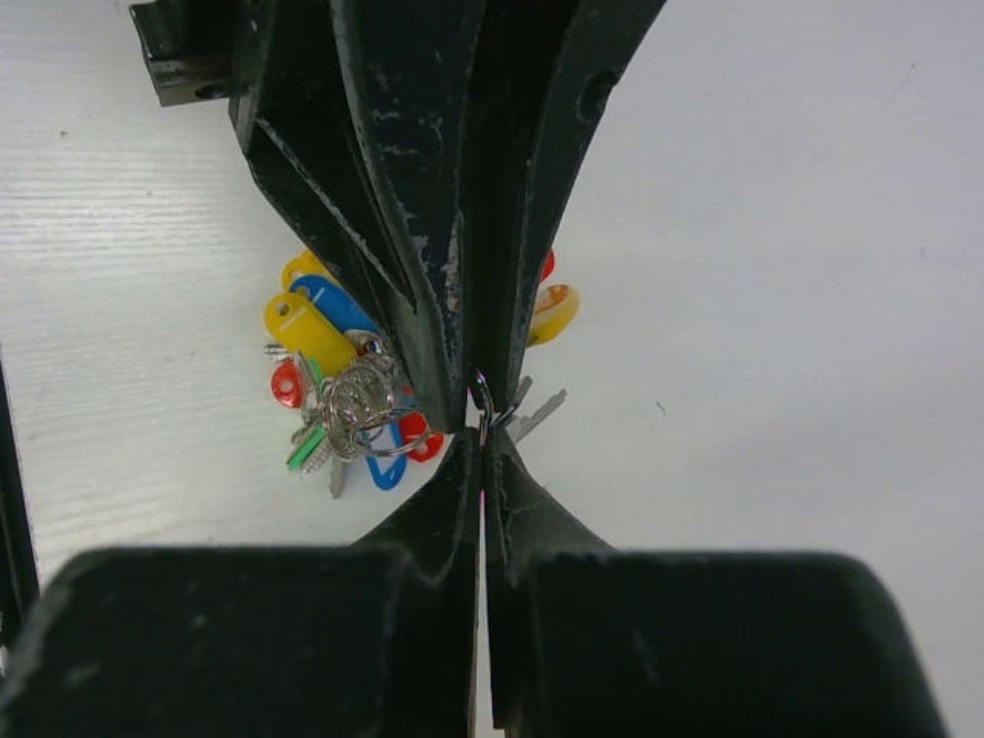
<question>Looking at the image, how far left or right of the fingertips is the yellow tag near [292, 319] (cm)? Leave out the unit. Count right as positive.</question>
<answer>-8.3</answer>
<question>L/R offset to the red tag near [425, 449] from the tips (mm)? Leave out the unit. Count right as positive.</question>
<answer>-29</answer>
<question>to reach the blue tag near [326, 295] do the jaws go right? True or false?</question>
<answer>false</answer>
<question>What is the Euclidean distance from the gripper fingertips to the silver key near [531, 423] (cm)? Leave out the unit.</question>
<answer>15.7</answer>
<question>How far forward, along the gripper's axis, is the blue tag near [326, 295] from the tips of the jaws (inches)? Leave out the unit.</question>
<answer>4.3</answer>
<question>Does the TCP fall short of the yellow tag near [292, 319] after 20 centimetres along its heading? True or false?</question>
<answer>false</answer>
